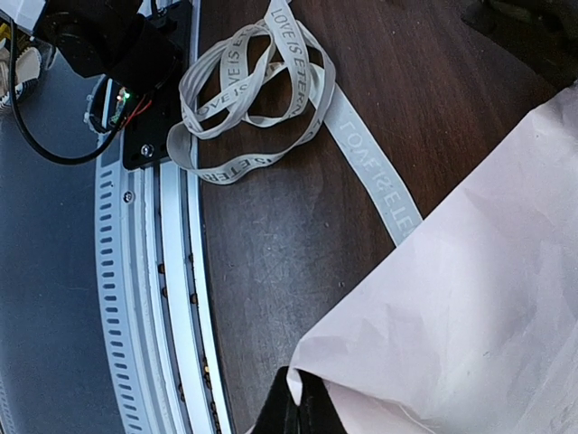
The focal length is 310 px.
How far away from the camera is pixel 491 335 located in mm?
152

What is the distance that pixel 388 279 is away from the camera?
0.578ft

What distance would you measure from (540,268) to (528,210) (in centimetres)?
3.9

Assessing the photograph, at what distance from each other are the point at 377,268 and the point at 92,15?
9.85 inches

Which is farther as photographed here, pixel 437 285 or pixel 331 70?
pixel 331 70

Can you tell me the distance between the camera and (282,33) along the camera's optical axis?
215 millimetres

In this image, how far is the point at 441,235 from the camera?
0.173 meters

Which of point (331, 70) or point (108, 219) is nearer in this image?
point (331, 70)

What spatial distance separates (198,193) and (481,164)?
0.700ft

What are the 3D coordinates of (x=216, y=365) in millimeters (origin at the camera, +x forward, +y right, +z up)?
(215, -60, -118)

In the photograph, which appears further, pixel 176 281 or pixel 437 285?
pixel 176 281

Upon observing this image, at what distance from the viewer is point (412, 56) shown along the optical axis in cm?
21.1

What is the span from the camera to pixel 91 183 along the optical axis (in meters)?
0.271

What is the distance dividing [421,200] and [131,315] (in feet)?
0.840

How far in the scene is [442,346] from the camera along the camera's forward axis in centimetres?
16.0

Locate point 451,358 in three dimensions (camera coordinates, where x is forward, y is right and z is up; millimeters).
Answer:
(157, 97, -88)

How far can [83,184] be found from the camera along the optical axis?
27.4 centimetres
